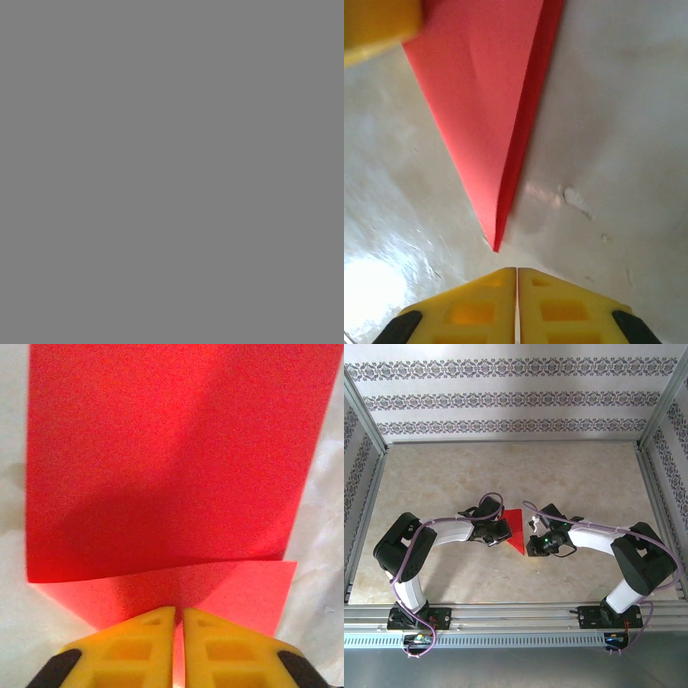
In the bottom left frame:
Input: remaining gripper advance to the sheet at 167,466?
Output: That'd be 0.007 meters.
